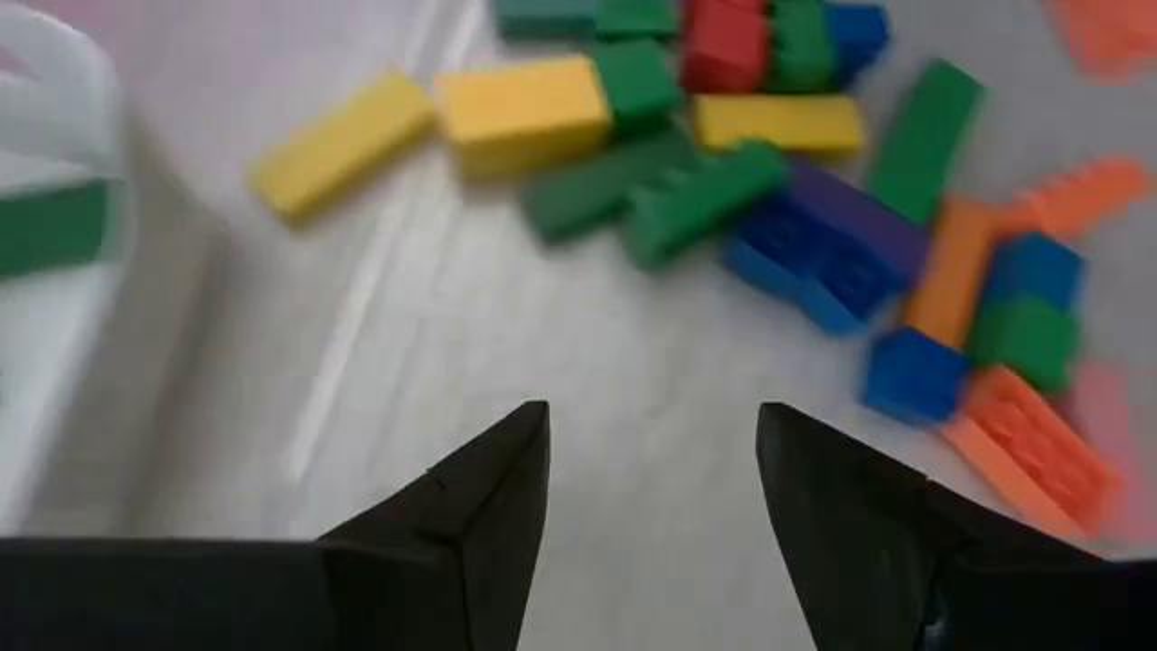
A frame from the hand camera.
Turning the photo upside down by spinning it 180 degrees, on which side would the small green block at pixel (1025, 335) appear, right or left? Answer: left
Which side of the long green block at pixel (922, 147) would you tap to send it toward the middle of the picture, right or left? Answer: right
